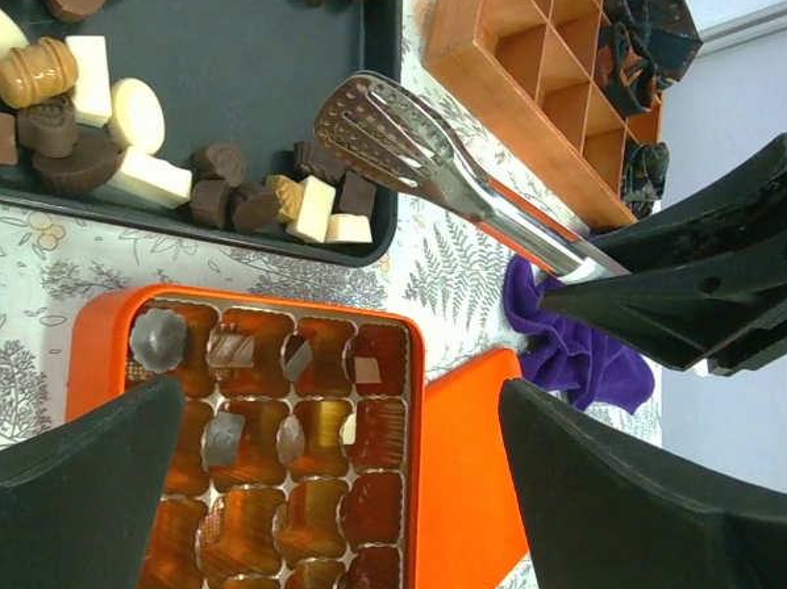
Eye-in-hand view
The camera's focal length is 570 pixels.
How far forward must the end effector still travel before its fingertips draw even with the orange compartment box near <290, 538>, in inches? Roughly 0.8 in ahead of the tips.
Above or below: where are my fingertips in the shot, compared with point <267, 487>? In the shot, the fingertips are above point <267, 487>.
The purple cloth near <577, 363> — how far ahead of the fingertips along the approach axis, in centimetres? About 22.4 cm, forward only.
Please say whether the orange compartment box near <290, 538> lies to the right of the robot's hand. no
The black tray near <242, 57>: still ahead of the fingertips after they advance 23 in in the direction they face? no
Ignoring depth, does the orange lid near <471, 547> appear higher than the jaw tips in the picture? No.
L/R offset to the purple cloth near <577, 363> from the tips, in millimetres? Looks like 217 mm to the right.
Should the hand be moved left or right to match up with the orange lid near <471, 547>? Right.
